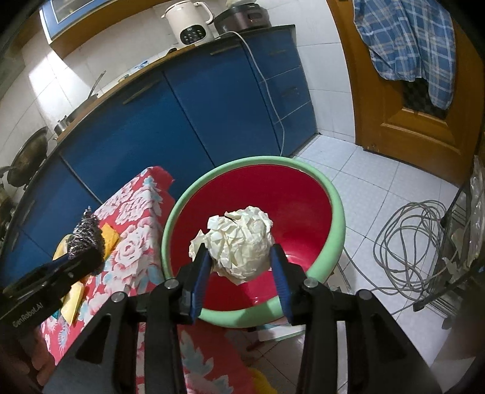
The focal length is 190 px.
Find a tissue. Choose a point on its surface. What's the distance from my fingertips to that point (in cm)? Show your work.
Where the fingertips would meet: at (242, 252), depth ≈ 12.9 cm
Tissue: at (238, 240), depth ≈ 10.3 cm
Forward = object depth - fingertip depth = 10.3 - 12.9 = -2.6 cm
Right of the fingertips ≈ -0.3 cm
Down from the fingertips ≈ -1.5 cm
Distance = √(forward² + right² + down²) = √((-2.6)² + (-0.3)² + (-1.5)²) = 3.0 cm
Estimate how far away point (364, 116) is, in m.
0.745
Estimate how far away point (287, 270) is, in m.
0.086
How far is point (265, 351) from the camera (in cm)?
48.4
